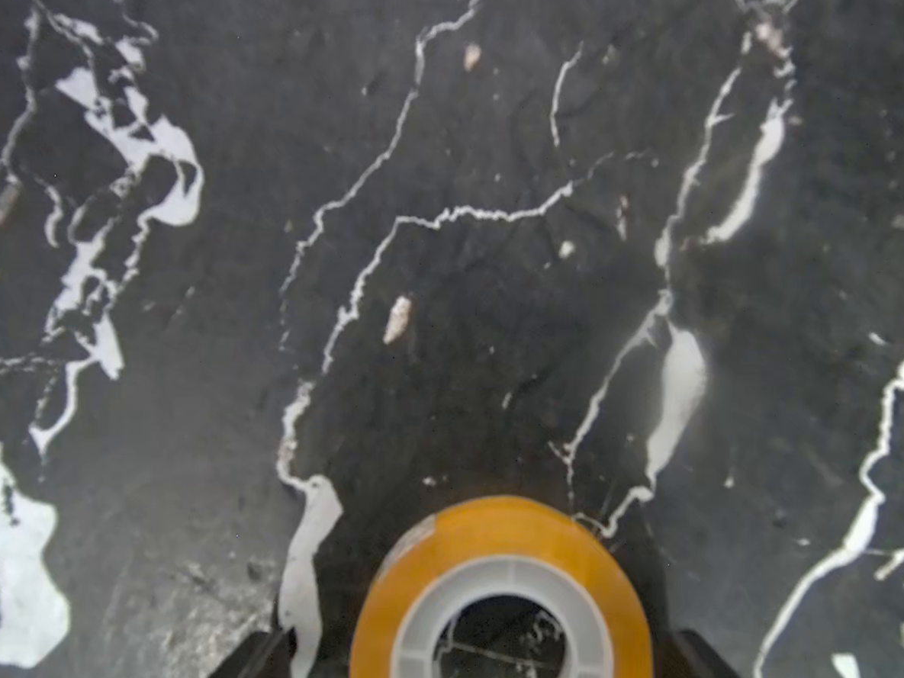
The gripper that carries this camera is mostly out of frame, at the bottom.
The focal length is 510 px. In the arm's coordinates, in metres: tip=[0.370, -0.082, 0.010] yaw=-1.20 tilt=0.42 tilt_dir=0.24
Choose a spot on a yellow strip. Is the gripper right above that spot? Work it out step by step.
Yellow strip: pixel (485, 527)
Spot straight below the gripper: (477, 649)
Offset right in the picture ≈ 0.001 m
Offset up in the picture ≈ 0.025 m
Picture right, in the arm's axes = (cos(yaw), sin(yaw)) = (cos(-1.20), sin(-1.20)) = (0.362, -0.932)
Picture up, in the arm's axes = (-sin(yaw), cos(yaw)) = (0.932, 0.362)
Move = offset right × picture right + offset up × picture up = 0.001 × (0.362, -0.932) + 0.025 × (0.932, 0.362) = (0.024, 0.008) m
Target = tip + move = (0.370, -0.082) + (0.024, 0.008) = (0.394, -0.074) m
Distance to move = √(0.024² + 0.008²) = 0.025 m
Lined up (within 0.02 m)? 0.025 ≥ 0.02, so no
